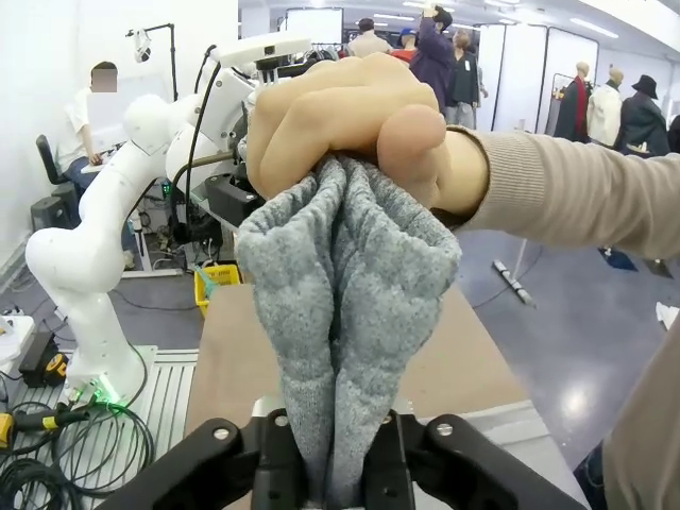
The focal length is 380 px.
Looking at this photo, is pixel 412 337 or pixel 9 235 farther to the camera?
pixel 9 235

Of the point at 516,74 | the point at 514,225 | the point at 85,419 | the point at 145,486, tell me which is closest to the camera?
the point at 145,486

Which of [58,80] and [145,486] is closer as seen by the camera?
[145,486]

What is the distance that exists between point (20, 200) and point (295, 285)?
3.644 metres

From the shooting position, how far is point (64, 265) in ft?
1.830

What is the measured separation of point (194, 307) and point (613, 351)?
257.9 centimetres

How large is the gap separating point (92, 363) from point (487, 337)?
0.836 m

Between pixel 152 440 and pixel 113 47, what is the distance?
153.55 inches

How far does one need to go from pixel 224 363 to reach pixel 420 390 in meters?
0.360

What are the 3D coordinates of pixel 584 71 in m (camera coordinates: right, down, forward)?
(2.589, -2.071, 3.142)

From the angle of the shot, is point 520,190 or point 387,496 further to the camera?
point 520,190

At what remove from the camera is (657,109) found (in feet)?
7.036

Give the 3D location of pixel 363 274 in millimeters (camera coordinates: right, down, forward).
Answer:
(4, 2, 77)

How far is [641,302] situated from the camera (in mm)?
2300

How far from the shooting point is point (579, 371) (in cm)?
178.8

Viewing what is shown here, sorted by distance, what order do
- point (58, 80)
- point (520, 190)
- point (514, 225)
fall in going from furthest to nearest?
point (58, 80)
point (514, 225)
point (520, 190)

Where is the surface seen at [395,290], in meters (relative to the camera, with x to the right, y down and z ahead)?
(0.010, 0.005, 0.073)

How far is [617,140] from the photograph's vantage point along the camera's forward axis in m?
2.808

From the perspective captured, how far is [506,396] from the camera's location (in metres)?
0.620

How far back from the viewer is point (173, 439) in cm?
68.0

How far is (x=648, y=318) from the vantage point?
2.129 m

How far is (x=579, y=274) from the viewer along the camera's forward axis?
261.7 centimetres

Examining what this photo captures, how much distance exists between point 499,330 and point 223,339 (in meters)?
1.795
